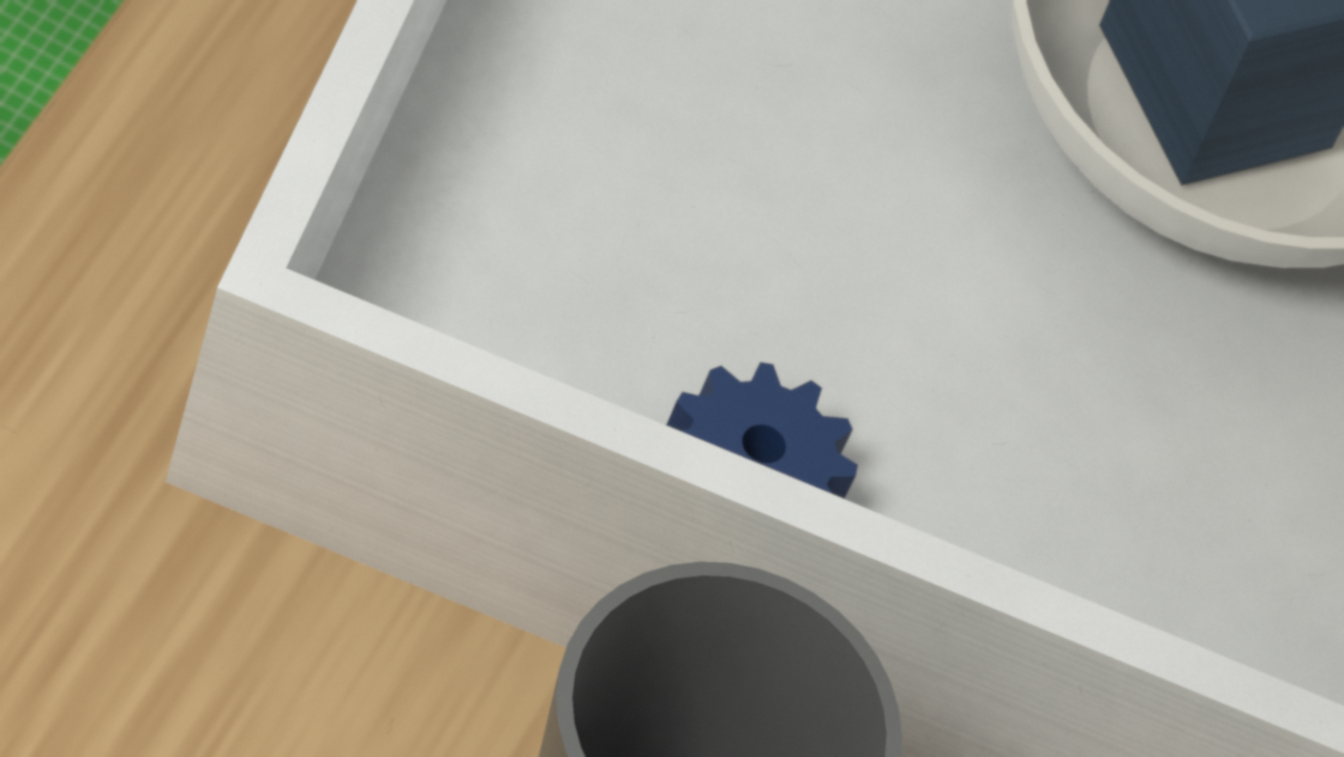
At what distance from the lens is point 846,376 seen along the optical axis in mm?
1058

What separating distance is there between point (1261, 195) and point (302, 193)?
0.256m

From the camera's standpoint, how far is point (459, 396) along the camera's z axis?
3.114 ft

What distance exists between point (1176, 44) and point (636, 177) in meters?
0.127

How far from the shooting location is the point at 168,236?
1.041 meters

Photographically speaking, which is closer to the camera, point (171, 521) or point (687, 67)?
point (171, 521)

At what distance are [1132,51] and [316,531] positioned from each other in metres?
0.236

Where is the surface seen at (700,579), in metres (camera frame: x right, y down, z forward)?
(0.005, 0.038, 0.895)

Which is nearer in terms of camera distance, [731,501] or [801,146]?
[731,501]

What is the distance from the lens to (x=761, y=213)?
3.534 ft

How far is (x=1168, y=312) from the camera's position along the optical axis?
1.088 m

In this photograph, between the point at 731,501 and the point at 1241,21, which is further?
the point at 1241,21

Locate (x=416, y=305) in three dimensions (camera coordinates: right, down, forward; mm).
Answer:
(-56, -16, 1042)

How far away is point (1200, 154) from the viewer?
3.579 feet

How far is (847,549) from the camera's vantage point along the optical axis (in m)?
0.948

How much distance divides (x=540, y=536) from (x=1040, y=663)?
0.348 feet

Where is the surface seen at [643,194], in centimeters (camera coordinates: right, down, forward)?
(-0.6, -4.1, 107.3)

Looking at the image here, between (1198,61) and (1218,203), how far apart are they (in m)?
0.041

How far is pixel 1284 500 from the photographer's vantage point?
3.502 feet

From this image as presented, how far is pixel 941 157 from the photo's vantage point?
1.098 m

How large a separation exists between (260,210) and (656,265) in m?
0.131
